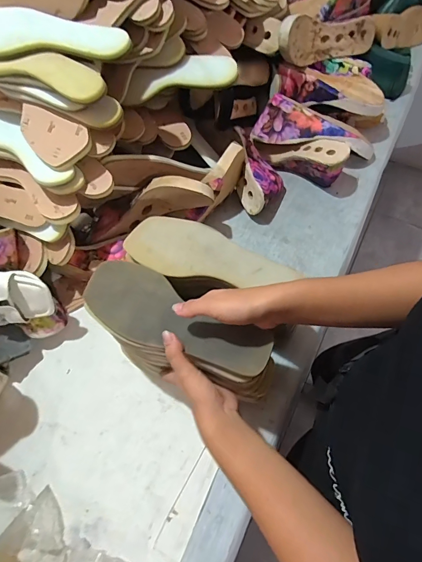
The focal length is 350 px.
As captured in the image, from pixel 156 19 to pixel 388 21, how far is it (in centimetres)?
51.6

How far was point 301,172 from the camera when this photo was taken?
2.235 ft

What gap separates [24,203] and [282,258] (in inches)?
16.49

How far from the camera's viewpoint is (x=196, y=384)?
0.40 metres

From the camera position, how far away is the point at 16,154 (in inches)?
21.30

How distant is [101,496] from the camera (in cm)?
53.5

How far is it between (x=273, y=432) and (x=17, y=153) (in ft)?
1.79

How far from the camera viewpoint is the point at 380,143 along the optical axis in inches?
27.30

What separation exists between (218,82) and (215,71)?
0.058ft

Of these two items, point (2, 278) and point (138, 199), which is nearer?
point (2, 278)

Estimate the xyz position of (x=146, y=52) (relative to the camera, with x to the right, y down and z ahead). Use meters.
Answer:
(-0.092, -0.346, 0.531)

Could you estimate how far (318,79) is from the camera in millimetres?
644

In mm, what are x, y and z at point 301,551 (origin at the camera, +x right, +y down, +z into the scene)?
(81, 233, 308)

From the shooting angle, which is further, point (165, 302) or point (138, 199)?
point (138, 199)

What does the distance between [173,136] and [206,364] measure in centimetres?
41.3

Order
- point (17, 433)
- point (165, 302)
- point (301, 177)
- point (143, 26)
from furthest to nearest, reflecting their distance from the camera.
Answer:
point (301, 177) > point (17, 433) > point (143, 26) > point (165, 302)

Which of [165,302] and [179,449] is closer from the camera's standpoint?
[165,302]

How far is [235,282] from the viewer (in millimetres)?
442

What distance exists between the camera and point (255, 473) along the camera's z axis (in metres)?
0.35

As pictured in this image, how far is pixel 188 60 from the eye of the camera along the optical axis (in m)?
0.55

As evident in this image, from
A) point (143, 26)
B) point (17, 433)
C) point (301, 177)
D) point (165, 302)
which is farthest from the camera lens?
point (301, 177)

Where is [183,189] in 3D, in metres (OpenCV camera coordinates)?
(-0.039, -0.149, 0.569)

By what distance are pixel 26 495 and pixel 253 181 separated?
56.0 centimetres
